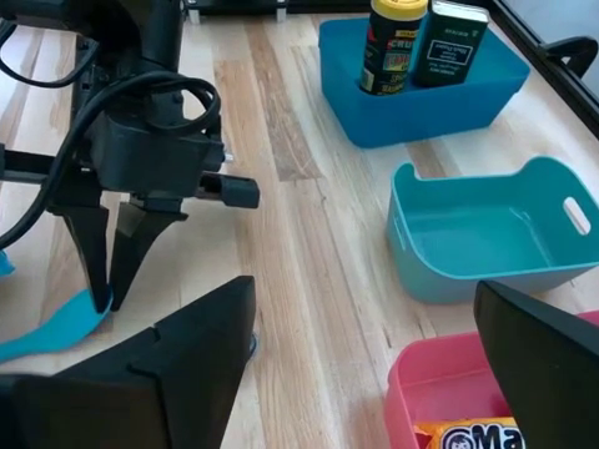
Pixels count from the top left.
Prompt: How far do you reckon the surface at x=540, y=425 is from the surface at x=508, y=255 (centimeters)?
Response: about 28.0 cm

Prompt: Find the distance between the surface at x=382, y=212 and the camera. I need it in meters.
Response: about 0.347 m

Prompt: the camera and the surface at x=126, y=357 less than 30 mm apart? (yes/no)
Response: no

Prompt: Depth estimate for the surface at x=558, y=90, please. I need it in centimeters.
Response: about 46.7 cm

